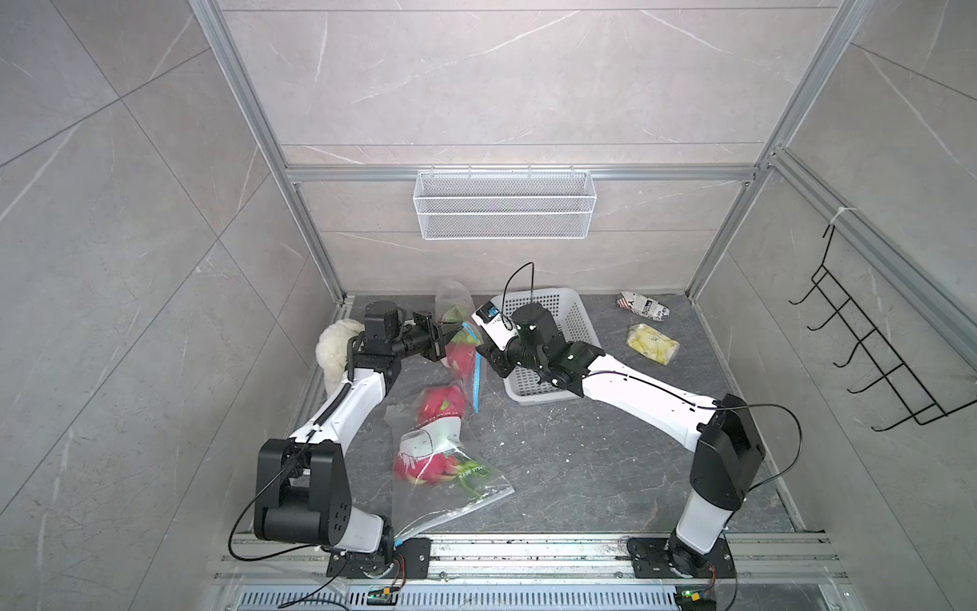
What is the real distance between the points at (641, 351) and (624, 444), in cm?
29.1
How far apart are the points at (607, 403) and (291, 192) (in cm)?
92.0
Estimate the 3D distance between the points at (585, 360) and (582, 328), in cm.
44.9
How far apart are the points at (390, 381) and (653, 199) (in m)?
0.832
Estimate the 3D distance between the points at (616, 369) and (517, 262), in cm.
67.0
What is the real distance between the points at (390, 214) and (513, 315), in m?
0.590
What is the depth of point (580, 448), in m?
0.900
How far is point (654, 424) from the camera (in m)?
0.533
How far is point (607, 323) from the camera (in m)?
1.152
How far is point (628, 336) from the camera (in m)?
1.104
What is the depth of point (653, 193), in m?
0.999
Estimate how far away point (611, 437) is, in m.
0.919
